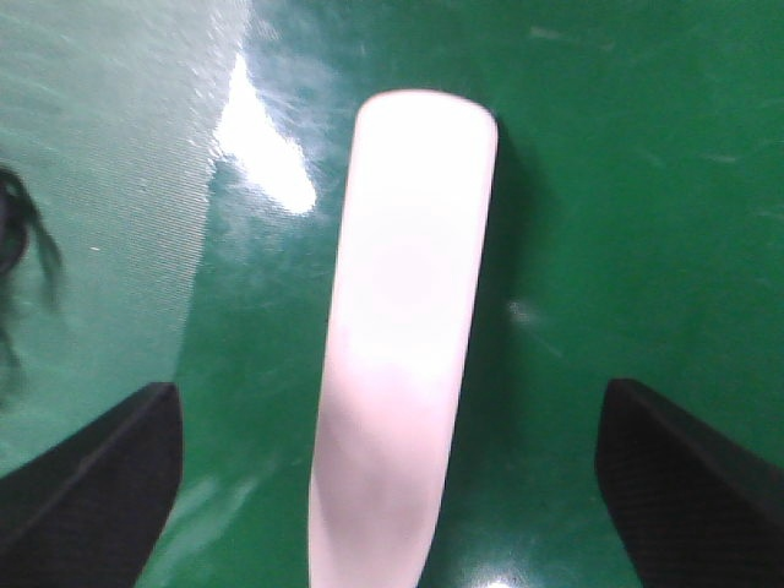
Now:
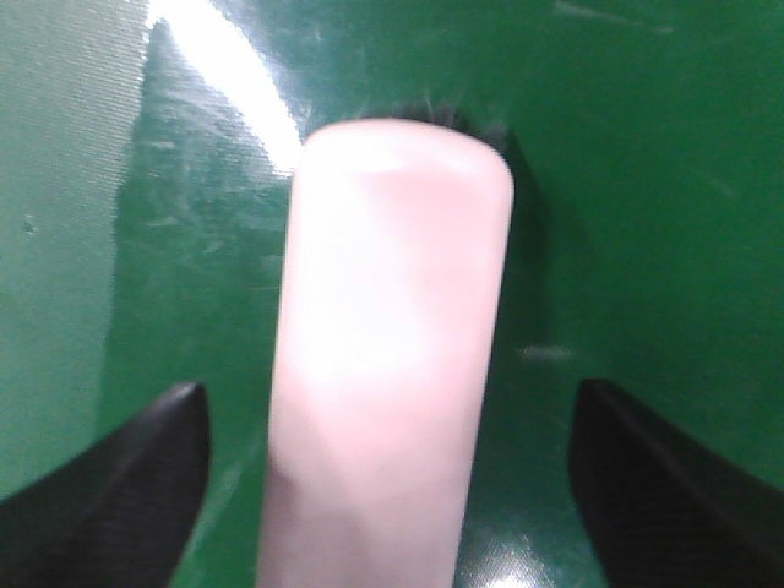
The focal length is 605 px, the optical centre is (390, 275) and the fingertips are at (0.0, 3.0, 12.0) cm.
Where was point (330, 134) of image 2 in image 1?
[378, 100]
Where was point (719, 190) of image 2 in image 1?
[651, 161]
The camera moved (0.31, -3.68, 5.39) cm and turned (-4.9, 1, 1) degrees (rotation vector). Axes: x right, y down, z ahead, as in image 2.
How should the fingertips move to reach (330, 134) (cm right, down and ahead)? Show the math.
Match in image 1: (378, 100)
Lens distortion: small
Corrected for the turn = (378, 100) rotated by (4.9, -1, -1) degrees = (363, 43)
Disparity in y = 43 - 134 = -91 px
Pixels from centre = 43 - 275 = -232 px
Depth = (focal length * move down - pixels from centre * move ahead) / disparity = (605 * (-3.68) - (-232) * 5.39) / (-91) = (-2226.4 - (-1250.48)) / (-91) = -975.92 / (-91) = 10.7 cm
Right of the camera = (x - centre x) * depth / focal length = (330 - 390) * 10.7 / 605 = -1.1 cm
Down from the camera = (y - centre y) * depth / focal length = (134 - 275) * 10.7 / 605 = -2.5 cm
From the fingertips = (right, down, depth) - fingertips = (-1.1, -2.5, 10.7) - (0.0, 3.0, 12.0) = (-1.1, -5.5, -1.3) cm
Between the fingers? no
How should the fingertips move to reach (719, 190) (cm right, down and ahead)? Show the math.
Match in image 1: (651, 161)
Lens distortion: small
Corrected for the turn = (651, 161) rotated by (4.9, -1, -1) degrees = (641, 103)
Disparity in y = 103 - 190 = -87 px
Pixels from centre = 103 - 275 = -172 px
Depth = (focal length * move down - pixels from centre * move ahead) / disparity = (605 * (-3.68) - (-172) * 5.39) / (-87) = (-2226.4 - (-927.08)) / (-87) = -1299.32 / (-87) = 14.9 cm
Right of the camera = (x - centre x) * depth / focal length = (719 - 390) * 14.9 / 605 = 8.1 cm
Down from the camera = (y - centre y) * depth / focal length = (190 - 275) * 14.9 / 605 = -2.1 cm
From the fingertips = (right, down, depth) - fingertips = (8.1, -2.1, 14.9) - (0.0, 3.0, 12.0) = (8.1, -5.1, 2.9) cm
Between the fingers? no
